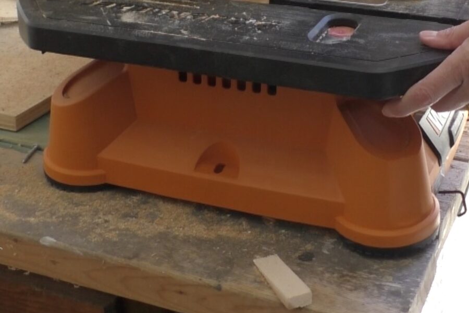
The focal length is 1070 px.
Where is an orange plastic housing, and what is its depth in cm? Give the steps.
Pixel: (244, 148)
Endpoints: (51, 111), (431, 186)
Size in the image = sqrt((431 - 51)**2 + (186 - 111)**2) = 387 px
Actual size ~ 38.1 cm
Distance from the camera = focal length * actual size / size in the image = 1070 * 38.1 / 387 = 105.3 cm
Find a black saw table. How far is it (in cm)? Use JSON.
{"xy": [258, 28], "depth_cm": 102.0}
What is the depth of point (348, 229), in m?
0.997
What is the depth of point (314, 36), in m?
1.001
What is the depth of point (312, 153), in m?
1.046
